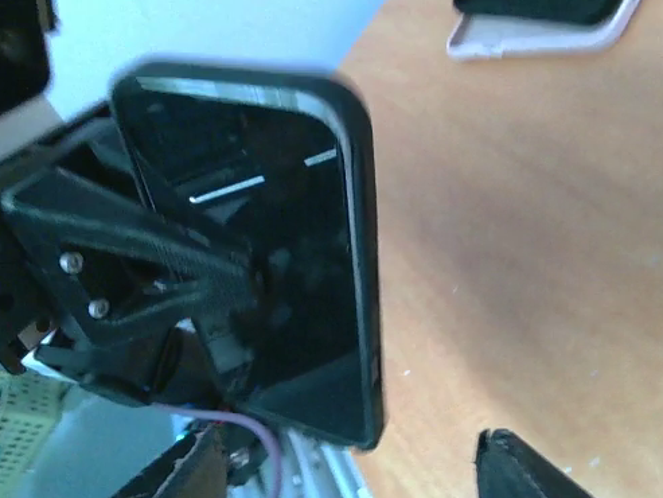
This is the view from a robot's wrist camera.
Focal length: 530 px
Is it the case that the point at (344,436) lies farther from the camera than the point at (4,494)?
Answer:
No
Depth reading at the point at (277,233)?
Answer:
About 15.6 centimetres
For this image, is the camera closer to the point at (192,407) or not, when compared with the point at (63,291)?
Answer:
No
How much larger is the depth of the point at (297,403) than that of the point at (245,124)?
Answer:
About 7.5 centimetres
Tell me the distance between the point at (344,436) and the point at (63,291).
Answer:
About 11.5 centimetres
